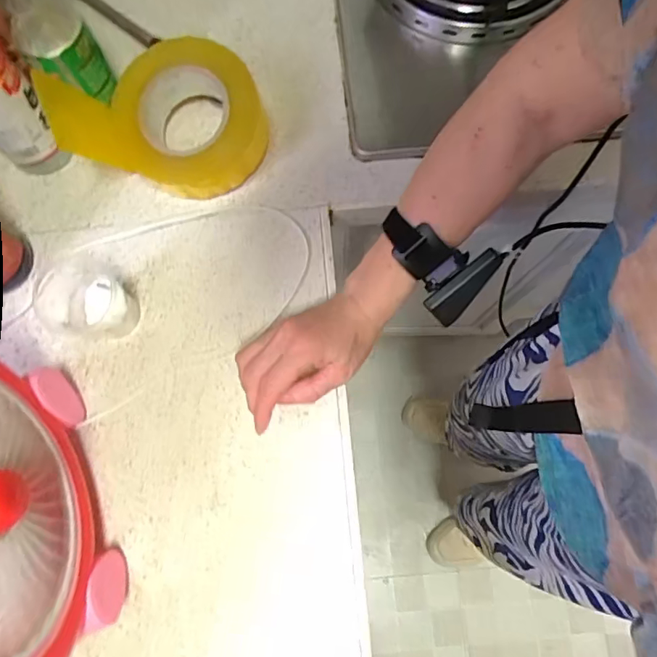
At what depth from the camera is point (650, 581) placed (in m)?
0.294

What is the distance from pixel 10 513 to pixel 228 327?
0.746ft

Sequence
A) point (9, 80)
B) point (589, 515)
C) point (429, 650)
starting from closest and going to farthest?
point (589, 515) → point (9, 80) → point (429, 650)

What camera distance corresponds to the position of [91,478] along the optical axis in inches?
17.23

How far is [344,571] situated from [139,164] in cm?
41.0

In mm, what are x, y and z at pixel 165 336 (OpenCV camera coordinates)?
(-153, 7, 471)

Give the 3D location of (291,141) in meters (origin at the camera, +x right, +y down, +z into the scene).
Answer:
(-0.039, -0.196, 0.524)

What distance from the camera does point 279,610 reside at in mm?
418

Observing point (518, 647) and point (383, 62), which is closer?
point (383, 62)

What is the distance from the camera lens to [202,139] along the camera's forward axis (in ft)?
1.734

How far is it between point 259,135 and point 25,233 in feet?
0.841

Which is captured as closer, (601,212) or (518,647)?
(601,212)

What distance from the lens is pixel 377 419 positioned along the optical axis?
1260 mm

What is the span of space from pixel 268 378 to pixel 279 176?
231 mm

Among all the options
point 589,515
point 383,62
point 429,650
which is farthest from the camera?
point 429,650

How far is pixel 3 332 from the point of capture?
478 mm

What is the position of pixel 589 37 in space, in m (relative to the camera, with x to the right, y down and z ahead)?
(0.132, -0.147, 0.253)

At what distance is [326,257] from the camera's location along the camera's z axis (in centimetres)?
48.6

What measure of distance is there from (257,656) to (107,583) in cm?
13.6

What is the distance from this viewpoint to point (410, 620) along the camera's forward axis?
1.159 meters

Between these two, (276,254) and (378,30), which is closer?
(276,254)

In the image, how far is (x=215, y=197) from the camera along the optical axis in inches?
19.86

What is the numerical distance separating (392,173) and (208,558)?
402 millimetres
